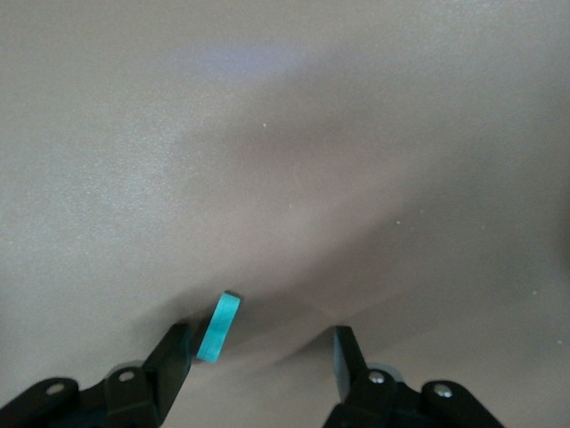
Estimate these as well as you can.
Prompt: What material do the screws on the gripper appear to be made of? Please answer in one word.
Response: Metal

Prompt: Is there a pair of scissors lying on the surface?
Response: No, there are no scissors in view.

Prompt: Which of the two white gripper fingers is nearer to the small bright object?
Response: The left one, though the fingers are black.

Prompt: Needed: the hand-frame displacement taking the fingertips to the spot near column 219, row 328.
Response: Looks like 17 millimeters left, 16 millimeters up and 22 millimeters back.

